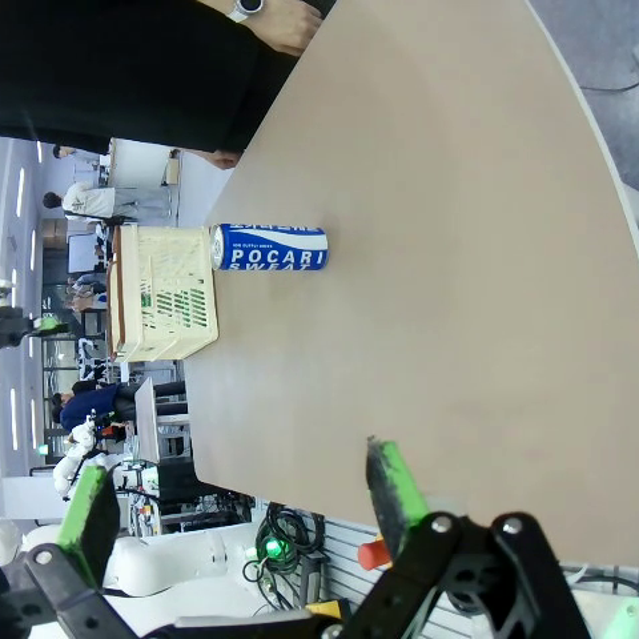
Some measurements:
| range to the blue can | 0.514 m |
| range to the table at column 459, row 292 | 0.371 m |
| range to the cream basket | 0.948 m |
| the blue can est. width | 0.049 m |
